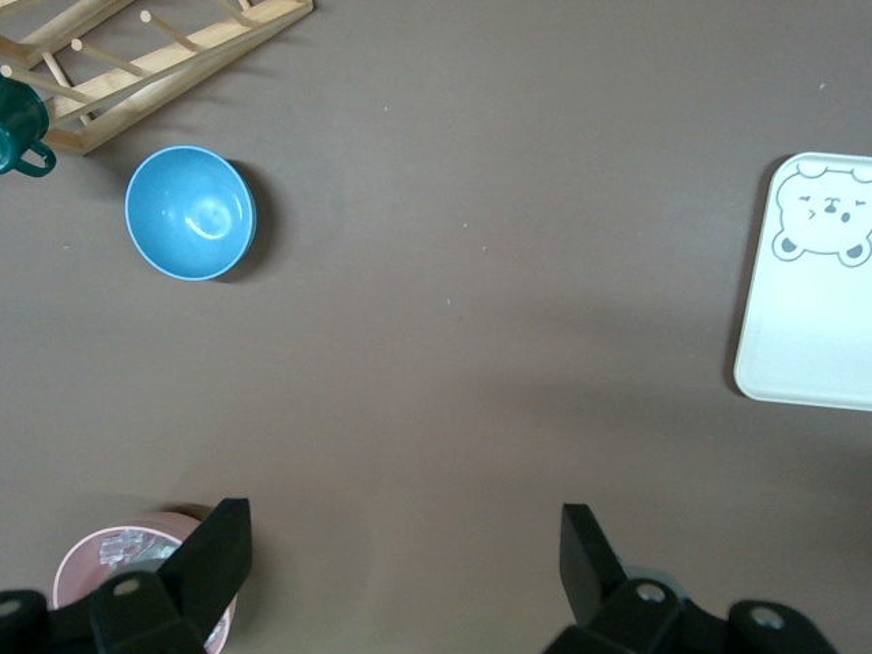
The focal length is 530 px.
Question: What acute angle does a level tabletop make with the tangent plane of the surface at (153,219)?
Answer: 44 degrees

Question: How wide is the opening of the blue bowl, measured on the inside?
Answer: 12.3 centimetres

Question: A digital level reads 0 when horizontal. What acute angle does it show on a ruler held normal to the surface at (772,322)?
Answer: 90 degrees

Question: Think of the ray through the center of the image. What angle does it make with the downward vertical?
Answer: 10 degrees

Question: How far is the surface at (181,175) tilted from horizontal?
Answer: 42 degrees

